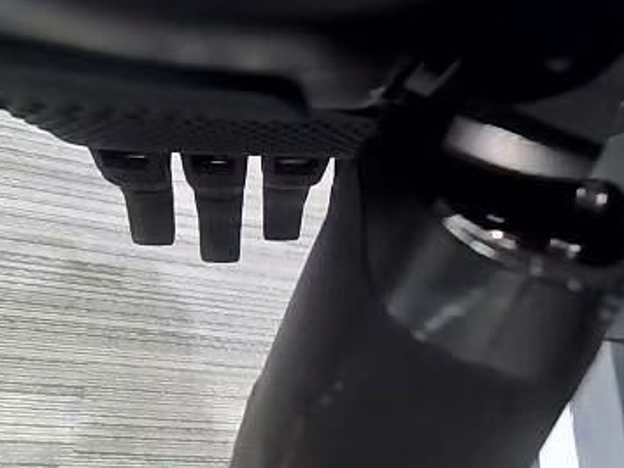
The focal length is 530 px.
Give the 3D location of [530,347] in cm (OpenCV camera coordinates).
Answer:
(3.1, 1.6, 7.7)

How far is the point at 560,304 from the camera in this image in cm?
7.5

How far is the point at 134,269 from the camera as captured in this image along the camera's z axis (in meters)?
0.590

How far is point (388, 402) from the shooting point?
8.6cm

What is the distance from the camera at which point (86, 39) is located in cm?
6.0

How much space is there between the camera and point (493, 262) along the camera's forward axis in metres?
0.074

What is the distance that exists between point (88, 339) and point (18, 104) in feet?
1.761

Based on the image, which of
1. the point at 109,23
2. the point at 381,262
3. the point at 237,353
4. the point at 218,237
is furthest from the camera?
the point at 237,353

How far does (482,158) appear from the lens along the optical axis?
0.250ft

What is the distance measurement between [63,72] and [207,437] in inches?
21.89

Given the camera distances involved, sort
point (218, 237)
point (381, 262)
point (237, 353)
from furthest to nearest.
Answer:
point (237, 353) → point (218, 237) → point (381, 262)

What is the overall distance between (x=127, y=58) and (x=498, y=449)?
0.078 metres

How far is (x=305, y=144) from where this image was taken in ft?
0.273

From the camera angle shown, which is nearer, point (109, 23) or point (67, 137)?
point (109, 23)

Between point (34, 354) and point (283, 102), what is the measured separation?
55.5 cm

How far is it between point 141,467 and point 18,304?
8.35 inches

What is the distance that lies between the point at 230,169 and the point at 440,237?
58mm

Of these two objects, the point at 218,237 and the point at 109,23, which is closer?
the point at 109,23

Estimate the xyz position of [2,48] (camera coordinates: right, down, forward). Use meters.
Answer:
(-0.035, -0.021, 0.060)

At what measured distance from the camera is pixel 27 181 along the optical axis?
581 millimetres

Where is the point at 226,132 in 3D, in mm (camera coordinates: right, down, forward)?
(-13, -15, 81)

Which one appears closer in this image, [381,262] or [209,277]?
[381,262]

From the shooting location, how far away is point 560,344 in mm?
77
